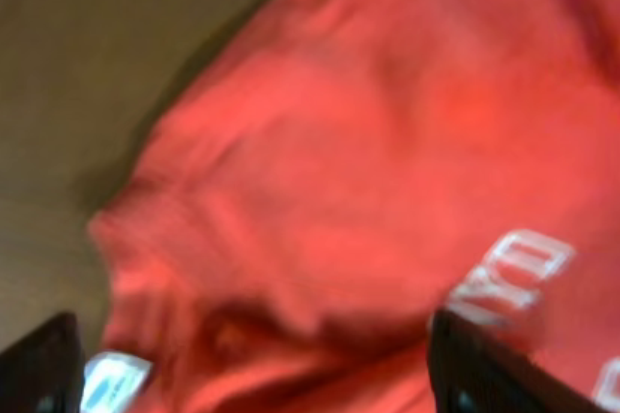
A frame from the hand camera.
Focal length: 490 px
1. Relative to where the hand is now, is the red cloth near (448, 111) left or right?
right
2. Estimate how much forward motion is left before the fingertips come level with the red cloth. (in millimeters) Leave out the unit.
163
